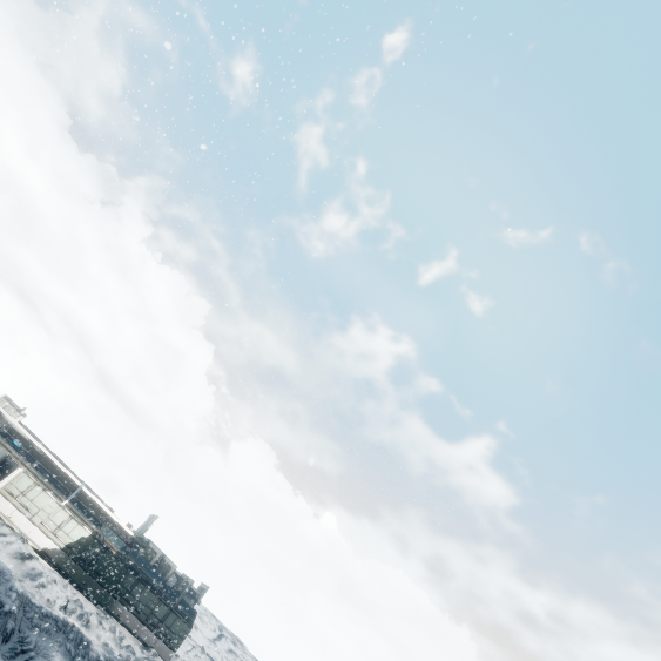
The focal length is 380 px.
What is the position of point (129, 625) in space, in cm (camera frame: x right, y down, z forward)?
(-1500, 2211, 2845)

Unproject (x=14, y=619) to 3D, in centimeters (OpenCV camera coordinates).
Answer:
(-1165, 1067, 1400)

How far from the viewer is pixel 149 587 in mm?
29818

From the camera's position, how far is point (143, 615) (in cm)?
2909

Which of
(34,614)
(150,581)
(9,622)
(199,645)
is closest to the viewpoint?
(9,622)

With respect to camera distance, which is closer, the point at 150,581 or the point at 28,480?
the point at 28,480

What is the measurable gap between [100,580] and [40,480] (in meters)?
8.73

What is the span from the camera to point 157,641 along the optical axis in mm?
29065

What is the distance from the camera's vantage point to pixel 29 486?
91.0 feet

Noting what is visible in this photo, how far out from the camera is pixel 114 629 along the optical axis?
25330 mm

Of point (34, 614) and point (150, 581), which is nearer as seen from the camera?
point (34, 614)

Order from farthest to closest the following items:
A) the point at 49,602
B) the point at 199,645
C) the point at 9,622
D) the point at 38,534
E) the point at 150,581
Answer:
the point at 199,645, the point at 150,581, the point at 38,534, the point at 49,602, the point at 9,622

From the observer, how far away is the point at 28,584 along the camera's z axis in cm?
2209

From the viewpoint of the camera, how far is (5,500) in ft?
87.9

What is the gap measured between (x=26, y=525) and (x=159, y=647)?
13.6 m

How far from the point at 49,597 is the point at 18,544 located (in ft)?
14.2

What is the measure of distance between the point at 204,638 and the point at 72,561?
25.3 meters

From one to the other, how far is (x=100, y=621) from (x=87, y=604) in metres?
2.90

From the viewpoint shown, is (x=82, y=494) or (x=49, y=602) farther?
(x=82, y=494)

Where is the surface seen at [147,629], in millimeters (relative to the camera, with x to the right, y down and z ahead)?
(-13915, 22852, 28943)

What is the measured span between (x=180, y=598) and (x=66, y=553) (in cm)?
956

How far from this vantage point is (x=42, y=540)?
89.3 ft

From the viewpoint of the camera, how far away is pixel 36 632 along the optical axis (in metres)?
14.6
